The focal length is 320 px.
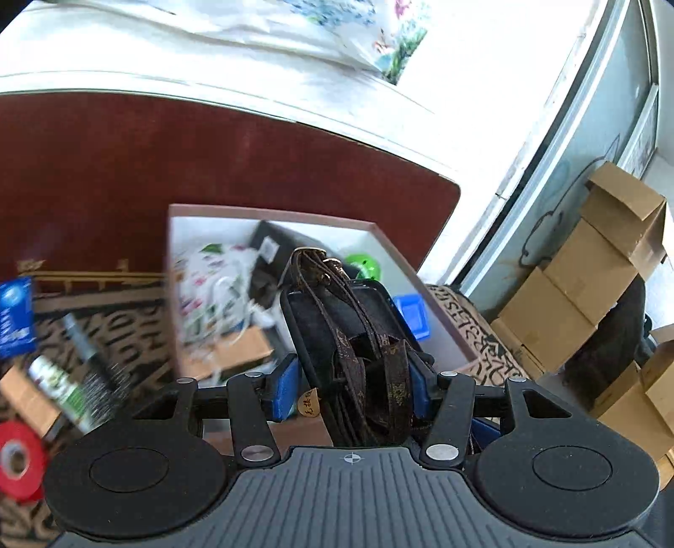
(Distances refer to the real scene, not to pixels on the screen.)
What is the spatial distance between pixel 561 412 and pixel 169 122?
0.366 m

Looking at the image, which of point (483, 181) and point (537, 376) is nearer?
point (483, 181)

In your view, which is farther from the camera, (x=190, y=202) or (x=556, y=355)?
(x=556, y=355)

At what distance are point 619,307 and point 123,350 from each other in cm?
217.3

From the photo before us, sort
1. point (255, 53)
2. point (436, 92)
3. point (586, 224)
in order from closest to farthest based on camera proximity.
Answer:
point (255, 53), point (436, 92), point (586, 224)

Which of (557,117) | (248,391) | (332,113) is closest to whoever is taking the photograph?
(248,391)

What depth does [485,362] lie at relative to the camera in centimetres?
54.4

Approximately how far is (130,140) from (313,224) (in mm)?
262

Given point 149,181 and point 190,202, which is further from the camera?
point 190,202

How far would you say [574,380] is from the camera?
1640mm

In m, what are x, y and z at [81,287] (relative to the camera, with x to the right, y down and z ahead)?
(-0.349, 0.001, 0.297)

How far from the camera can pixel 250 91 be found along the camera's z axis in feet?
0.971

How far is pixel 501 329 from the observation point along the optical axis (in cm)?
119.4

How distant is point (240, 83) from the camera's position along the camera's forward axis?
283mm

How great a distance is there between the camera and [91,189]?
242 mm

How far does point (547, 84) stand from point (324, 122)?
22.89 inches

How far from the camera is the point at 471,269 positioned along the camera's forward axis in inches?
34.67

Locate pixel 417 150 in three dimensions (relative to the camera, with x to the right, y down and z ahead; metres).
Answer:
(0.114, -0.230, 0.488)

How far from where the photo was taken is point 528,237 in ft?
3.122

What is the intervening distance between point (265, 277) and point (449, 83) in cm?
41.7

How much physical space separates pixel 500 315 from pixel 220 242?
3.865 feet

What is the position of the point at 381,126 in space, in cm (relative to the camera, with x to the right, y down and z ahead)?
(4.7, -23.6, 42.1)

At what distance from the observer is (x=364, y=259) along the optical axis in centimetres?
45.2
